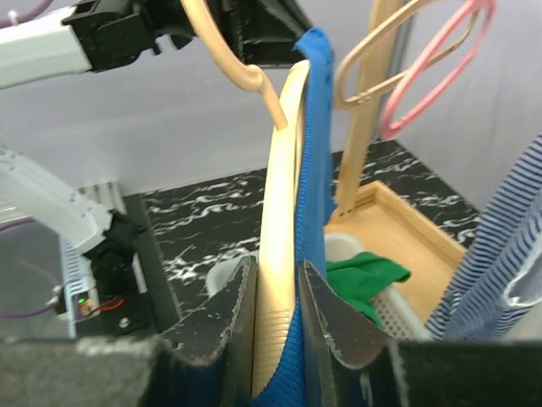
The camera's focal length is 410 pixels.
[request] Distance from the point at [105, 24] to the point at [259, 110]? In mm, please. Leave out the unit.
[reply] 589
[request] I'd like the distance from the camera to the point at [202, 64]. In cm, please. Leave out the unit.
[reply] 86.2
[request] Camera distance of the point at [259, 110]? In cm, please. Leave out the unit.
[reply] 98.6
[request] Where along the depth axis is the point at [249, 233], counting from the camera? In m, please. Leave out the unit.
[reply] 0.844
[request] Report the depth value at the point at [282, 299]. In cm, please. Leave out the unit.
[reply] 12.4
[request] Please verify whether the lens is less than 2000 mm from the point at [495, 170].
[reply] yep
